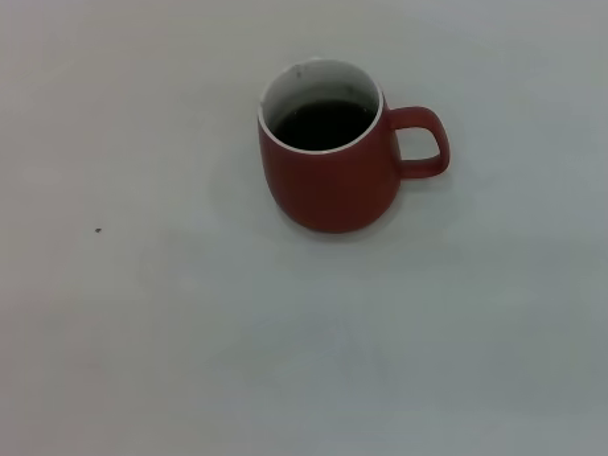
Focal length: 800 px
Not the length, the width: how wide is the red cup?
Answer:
roughly 0.100 metres
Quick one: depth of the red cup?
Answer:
roughly 0.507 metres
